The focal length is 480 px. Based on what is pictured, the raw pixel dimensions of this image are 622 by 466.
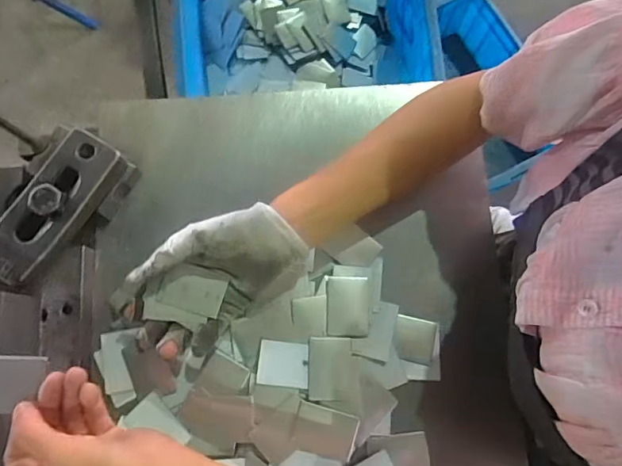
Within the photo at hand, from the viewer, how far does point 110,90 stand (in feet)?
4.447

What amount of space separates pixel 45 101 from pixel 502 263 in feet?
4.245

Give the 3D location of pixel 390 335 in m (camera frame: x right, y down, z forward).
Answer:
(0.066, 0.085, 0.399)

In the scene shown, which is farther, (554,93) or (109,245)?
(109,245)

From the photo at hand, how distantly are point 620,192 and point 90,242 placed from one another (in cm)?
38.8

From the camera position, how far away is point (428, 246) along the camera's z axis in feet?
1.372

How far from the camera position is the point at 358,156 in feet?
1.200

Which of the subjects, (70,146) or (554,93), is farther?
(70,146)

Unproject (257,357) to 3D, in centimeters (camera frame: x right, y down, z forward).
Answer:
(-4.3, 10.1, 39.0)

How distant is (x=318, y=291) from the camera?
1.332 feet

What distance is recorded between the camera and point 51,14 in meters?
1.329

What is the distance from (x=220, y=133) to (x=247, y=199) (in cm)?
6.5

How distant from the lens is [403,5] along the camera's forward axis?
701mm

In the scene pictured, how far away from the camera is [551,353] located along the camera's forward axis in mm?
278

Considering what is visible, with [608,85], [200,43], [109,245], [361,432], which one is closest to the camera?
[608,85]

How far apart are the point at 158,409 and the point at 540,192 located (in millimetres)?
338

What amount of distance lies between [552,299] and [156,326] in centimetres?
27.2

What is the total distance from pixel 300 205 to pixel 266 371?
135 millimetres

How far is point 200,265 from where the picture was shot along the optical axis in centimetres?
37.8

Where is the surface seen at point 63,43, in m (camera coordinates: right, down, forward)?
(-0.684, -0.524, 1.334)

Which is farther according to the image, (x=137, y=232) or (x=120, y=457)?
(x=137, y=232)

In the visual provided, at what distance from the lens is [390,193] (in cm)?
38.3

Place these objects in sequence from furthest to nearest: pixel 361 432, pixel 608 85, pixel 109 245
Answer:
pixel 109 245 > pixel 361 432 > pixel 608 85
